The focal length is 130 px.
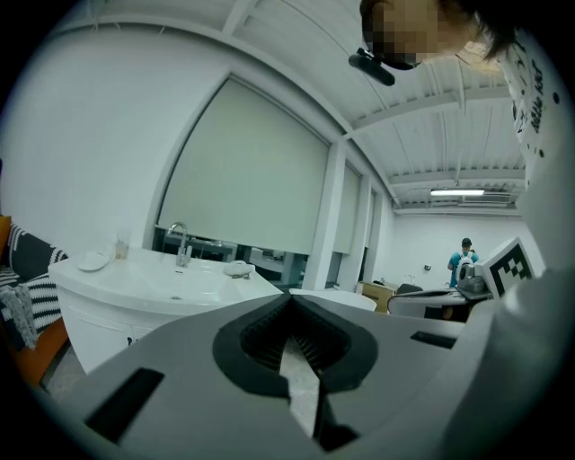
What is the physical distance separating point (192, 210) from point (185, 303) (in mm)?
748

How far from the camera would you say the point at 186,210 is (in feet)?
2.777

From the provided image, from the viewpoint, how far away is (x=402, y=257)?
10.333 feet

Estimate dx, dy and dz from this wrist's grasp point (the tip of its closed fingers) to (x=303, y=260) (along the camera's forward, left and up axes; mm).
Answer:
(1853, -209, -408)

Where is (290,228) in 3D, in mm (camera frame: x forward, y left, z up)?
(1419, -22, 3)

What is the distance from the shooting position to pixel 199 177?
88.3cm

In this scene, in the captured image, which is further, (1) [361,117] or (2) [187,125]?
(1) [361,117]

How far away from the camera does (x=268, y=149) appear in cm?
120.3

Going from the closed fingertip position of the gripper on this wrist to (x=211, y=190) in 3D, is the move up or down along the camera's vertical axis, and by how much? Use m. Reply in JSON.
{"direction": "up", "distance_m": 0.354}

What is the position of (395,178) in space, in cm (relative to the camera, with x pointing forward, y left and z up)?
(244.0, -236.8, 112.1)

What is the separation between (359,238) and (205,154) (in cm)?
241.4

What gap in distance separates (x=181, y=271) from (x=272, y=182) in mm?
1035

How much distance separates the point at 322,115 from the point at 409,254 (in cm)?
399.2

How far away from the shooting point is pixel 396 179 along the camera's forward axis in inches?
95.53

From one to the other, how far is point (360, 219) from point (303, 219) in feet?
4.371

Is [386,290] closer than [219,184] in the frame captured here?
No

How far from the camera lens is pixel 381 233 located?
8.903ft

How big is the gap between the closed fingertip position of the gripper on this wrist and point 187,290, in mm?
720

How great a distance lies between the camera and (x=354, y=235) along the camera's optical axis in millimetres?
2264

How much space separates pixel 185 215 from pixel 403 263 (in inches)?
184.36

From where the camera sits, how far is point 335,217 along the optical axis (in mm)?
1641

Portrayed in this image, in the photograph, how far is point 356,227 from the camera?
2274mm

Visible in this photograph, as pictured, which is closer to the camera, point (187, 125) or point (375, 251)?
point (187, 125)

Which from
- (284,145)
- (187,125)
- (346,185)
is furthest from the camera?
(346,185)

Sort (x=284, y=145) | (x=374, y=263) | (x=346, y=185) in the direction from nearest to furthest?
(x=284, y=145) → (x=346, y=185) → (x=374, y=263)

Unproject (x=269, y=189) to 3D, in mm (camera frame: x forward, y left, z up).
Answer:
(1245, 175, 377)

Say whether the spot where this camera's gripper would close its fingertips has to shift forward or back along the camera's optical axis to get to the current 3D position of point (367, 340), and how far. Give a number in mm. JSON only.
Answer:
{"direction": "back", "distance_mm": 68}
